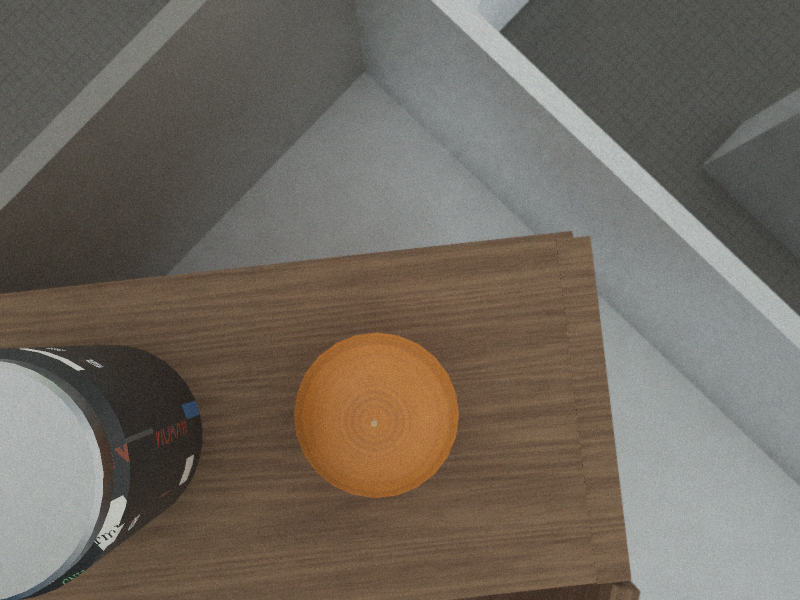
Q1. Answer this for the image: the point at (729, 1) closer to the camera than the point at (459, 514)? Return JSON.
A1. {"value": false}

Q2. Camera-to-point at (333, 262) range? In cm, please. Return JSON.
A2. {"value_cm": 44.8}

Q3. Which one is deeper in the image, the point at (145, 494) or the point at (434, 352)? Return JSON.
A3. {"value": "point at (434, 352)"}

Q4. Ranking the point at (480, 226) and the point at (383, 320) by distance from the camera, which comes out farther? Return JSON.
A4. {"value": "point at (480, 226)"}

